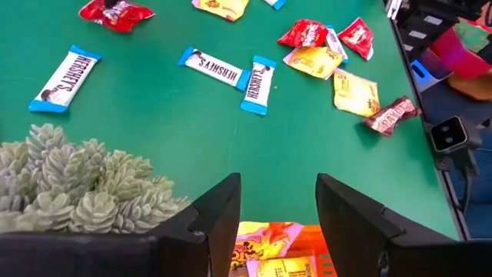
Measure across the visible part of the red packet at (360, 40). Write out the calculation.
True span ≈ 7.0 cm
Edges: (348, 26), (372, 54)
Span in the image = √((372 − 348)² + (54 − 26)²) = 37 px
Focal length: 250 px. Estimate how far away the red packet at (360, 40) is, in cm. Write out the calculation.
Distance = focal length × true span / span in the image = 250 × 7.0 / 37 = 47.3 cm
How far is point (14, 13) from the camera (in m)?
0.300
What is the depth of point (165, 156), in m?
0.264
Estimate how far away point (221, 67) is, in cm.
33.6
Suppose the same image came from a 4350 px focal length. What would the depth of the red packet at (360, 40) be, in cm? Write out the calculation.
Distance = focal length × true span / span in the image = 4350 × 7.0 / 37 = 823.0 cm
